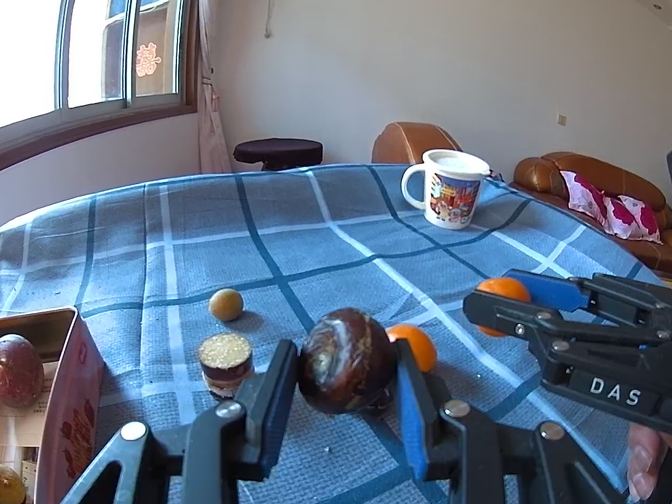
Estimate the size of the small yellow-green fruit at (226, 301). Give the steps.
Actual span ~ 2.7 cm
Edges: (226, 288), (226, 322)
Apparent span = 322 - 288 = 34 px
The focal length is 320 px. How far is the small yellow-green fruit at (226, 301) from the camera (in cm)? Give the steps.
Depth = focal length * actual span / apparent span = 320 * 2.7 / 34 = 25.4 cm
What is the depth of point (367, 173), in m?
0.49
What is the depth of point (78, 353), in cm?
14.8
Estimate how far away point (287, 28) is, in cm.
195.3
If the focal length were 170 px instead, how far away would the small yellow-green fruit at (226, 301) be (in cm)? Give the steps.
Depth = focal length * actual span / apparent span = 170 * 2.7 / 34 = 13.5 cm
